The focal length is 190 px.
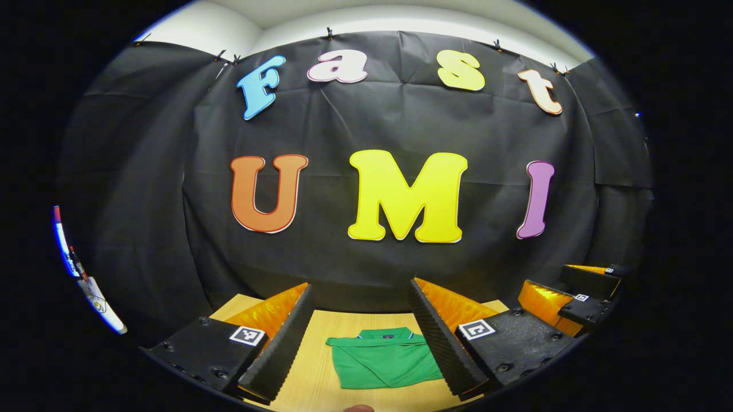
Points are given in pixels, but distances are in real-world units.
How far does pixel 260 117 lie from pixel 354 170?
415 mm

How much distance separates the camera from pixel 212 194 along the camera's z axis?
488 mm

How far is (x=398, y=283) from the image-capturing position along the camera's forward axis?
0.495 meters

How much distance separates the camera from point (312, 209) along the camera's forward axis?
1.649ft

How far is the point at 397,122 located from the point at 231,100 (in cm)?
67.8

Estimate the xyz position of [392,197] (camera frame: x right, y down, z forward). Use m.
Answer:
(0.070, -0.033, 0.470)

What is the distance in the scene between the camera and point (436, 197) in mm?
456

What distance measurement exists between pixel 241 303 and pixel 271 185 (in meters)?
0.516

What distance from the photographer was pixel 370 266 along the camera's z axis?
49.6 cm

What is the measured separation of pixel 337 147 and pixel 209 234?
586 millimetres

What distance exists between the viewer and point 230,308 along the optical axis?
1.407 feet

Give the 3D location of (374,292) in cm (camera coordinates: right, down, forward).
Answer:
(2.8, 29.4, 51.2)

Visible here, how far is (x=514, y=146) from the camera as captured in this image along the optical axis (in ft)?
1.324

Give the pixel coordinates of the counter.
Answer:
[312,378]

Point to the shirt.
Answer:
(383, 361)

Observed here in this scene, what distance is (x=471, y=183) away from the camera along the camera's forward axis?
45.5 cm
